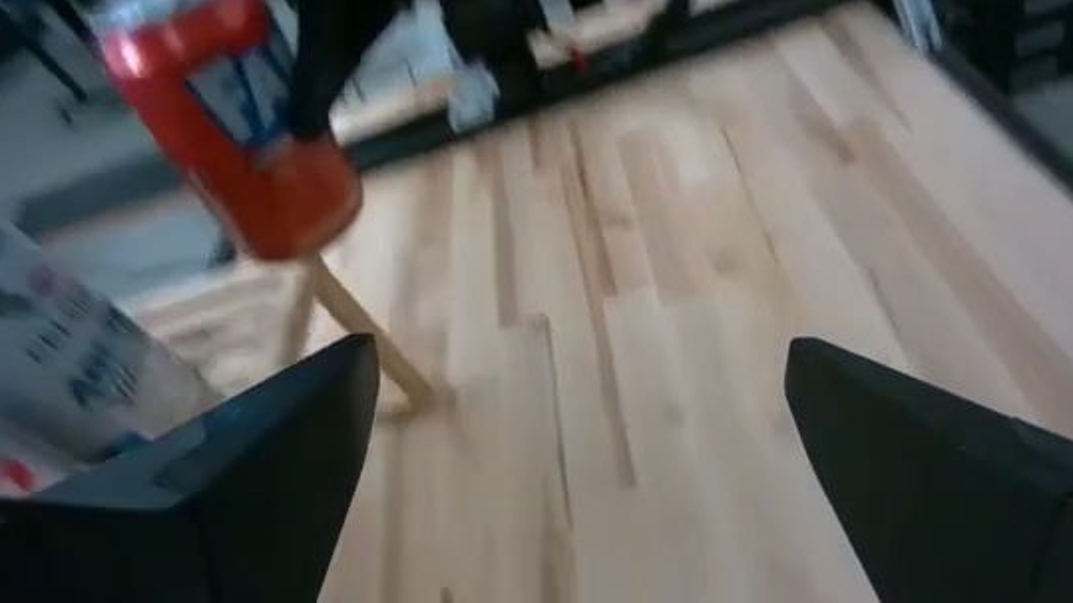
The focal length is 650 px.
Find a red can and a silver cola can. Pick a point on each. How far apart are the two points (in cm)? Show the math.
Red can: pixel (198, 62), depth ≈ 23.8 cm
Silver cola can: pixel (16, 353), depth ≈ 22.1 cm
Offset in the image plane ≈ 11.9 cm
Depth offset = 23.8 − 22.1 = 1.7 cm
Straight-line distance = √(offset in the image plane² + depth offset²) = √(11.9² + 1.7²) = 12.0 cm
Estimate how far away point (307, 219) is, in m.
0.294
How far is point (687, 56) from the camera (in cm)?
67.3
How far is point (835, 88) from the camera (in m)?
0.568
